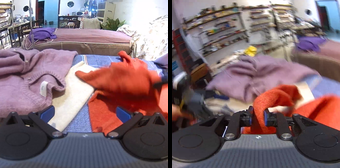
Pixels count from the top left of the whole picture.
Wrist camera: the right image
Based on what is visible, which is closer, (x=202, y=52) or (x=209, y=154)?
(x=209, y=154)

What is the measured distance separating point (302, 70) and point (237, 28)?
2.710 metres

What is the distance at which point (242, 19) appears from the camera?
8.119 feet

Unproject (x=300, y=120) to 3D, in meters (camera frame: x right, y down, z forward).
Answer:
(0.037, 0.031, 0.070)

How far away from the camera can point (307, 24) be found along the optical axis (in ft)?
9.102

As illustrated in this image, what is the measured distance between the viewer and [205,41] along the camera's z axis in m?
2.062

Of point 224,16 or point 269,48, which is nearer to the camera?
point 224,16

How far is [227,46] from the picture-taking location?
8.235ft

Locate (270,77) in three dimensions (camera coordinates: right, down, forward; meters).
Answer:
(0.070, -0.031, 0.473)

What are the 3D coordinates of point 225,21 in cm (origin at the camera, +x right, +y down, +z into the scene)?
(-90.0, -176.4, 218.1)

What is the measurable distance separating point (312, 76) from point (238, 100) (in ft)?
1.256

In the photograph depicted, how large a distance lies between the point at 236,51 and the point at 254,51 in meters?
0.548

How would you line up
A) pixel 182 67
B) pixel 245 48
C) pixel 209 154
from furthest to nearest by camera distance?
pixel 245 48
pixel 182 67
pixel 209 154

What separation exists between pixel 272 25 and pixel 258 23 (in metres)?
0.678

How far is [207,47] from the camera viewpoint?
85.17 inches

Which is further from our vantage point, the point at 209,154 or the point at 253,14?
the point at 253,14

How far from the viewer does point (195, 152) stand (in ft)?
0.114

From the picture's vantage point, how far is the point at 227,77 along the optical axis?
50.8 cm

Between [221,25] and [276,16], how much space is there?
2312mm

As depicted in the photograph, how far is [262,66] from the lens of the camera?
52.1 centimetres

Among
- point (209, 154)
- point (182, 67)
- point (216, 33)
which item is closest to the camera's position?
point (209, 154)

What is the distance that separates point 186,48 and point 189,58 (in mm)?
253

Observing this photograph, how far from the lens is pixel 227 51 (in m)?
2.562
